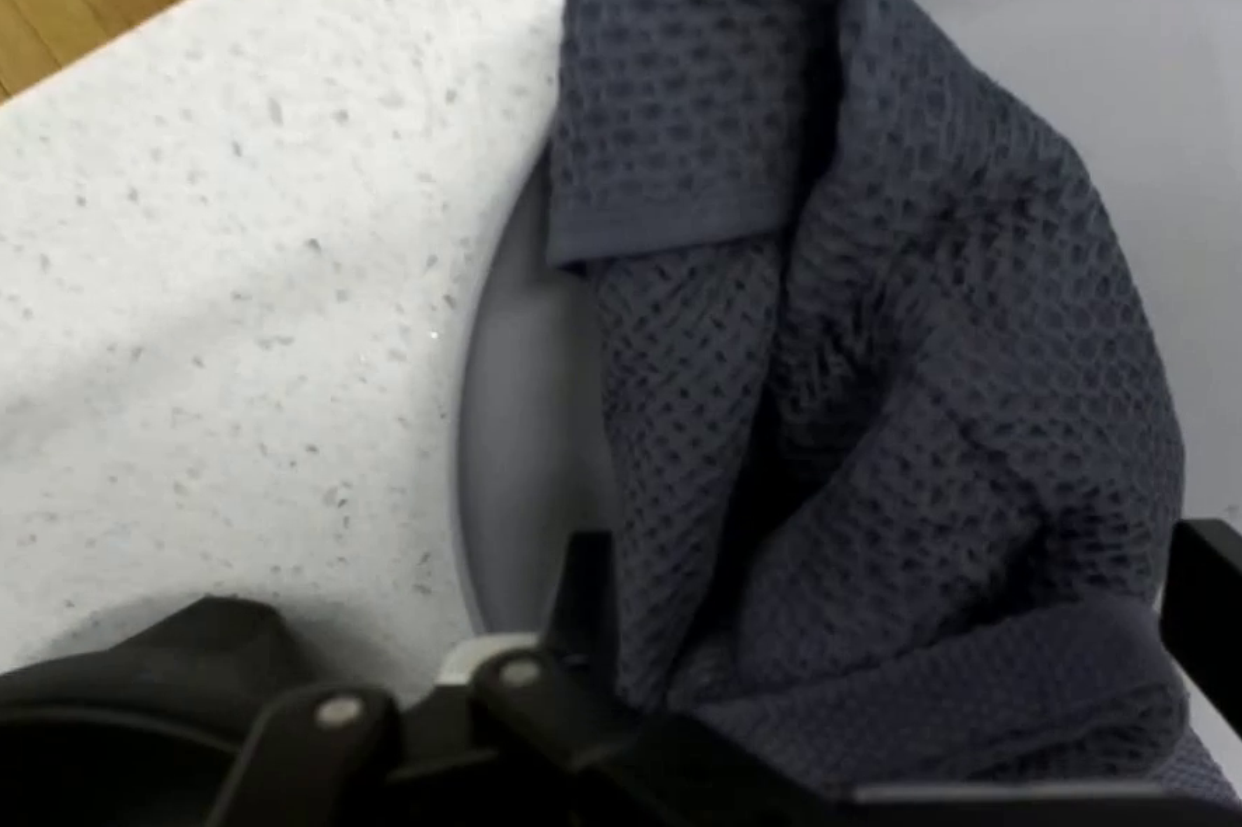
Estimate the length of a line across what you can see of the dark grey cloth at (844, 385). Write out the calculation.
Real size ≈ 9.9 cm
Edge pixels: (606, 418), (1152, 344)
Size in the image = √((1152 - 606)² + (418 - 344)²) = 551 px
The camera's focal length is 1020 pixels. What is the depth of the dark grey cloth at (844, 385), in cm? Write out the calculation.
Depth = focal length · real size / size in the image = 1020 · 9.9 / 551 = 18.3 cm
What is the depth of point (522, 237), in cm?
19.1
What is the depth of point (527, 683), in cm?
11.0
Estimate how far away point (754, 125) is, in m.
0.168
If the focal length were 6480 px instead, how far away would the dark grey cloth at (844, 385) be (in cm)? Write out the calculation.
Depth = focal length · real size / size in the image = 6480 · 9.9 / 551 = 116.4 cm
